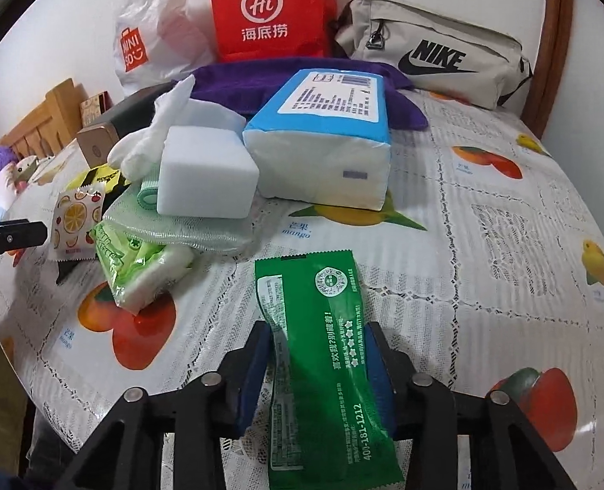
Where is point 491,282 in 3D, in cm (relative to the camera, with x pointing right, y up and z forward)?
(11.5, -2.1, 13.2)

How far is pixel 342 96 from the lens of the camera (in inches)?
6.80

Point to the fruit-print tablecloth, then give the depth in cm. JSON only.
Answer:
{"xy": [507, 226], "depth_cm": 16.3}

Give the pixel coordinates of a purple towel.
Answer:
[253,81]

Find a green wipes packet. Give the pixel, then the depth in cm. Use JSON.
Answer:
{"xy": [325, 356], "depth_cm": 10.9}

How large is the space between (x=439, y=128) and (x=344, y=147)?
209 millimetres

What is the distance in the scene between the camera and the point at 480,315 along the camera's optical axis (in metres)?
0.119

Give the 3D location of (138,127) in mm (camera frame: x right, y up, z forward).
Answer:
(-181, 131, 234)

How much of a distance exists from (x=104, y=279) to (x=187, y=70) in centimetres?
49.6

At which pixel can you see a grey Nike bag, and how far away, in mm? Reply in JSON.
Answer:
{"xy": [433, 66], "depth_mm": 340}

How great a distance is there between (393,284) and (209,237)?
0.101 m

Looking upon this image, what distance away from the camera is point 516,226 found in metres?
0.163

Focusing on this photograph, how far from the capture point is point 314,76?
0.214 m

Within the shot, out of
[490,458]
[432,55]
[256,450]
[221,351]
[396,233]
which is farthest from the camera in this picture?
[432,55]

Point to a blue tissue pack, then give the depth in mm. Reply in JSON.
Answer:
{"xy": [325, 148], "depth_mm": 147}

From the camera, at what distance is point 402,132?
256 millimetres

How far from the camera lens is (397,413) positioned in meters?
0.061

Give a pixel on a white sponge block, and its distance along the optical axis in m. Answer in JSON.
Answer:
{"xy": [205, 178], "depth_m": 0.123}

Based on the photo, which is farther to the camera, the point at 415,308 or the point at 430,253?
the point at 430,253

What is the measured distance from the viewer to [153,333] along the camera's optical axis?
124 mm

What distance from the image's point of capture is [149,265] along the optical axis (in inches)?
5.08

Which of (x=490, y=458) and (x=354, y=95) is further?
(x=354, y=95)
